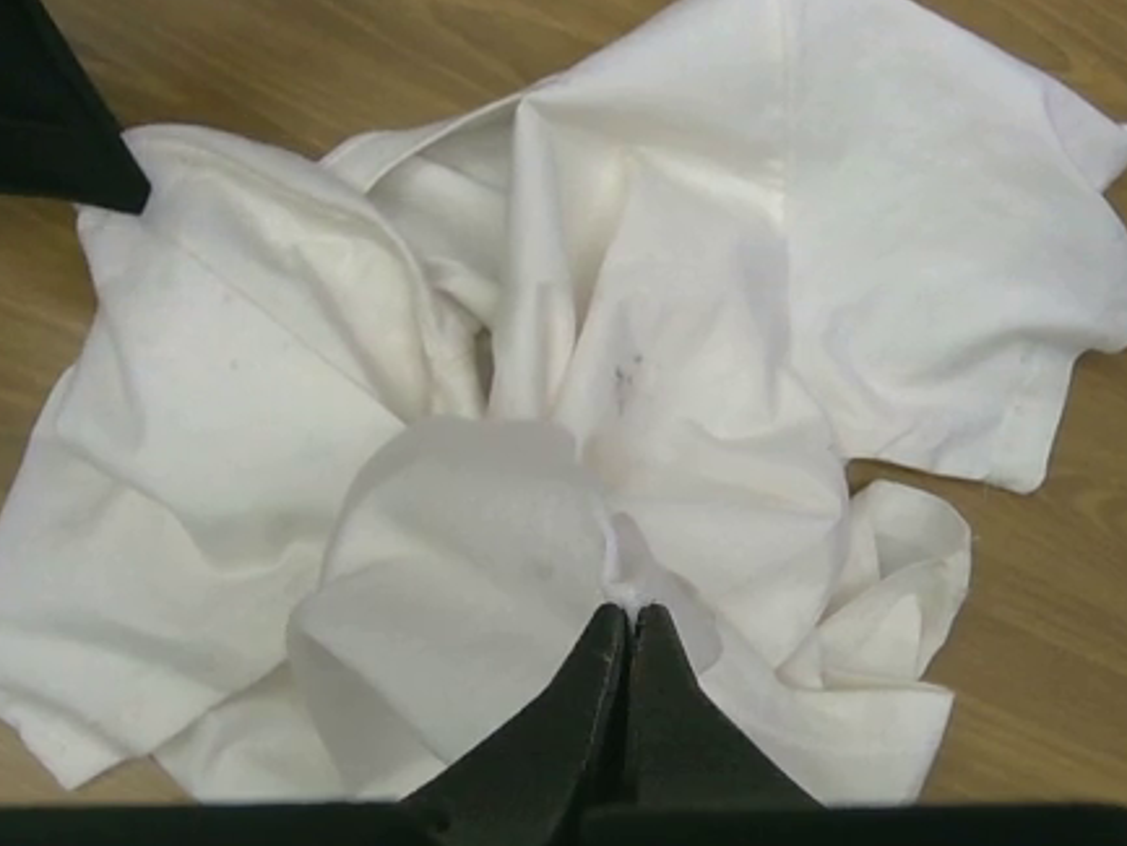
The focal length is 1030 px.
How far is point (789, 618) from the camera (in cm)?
32.8
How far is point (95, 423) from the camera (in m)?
0.314
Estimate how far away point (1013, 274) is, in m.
0.366
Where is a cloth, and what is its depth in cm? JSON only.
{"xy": [433, 391], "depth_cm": 33.9}
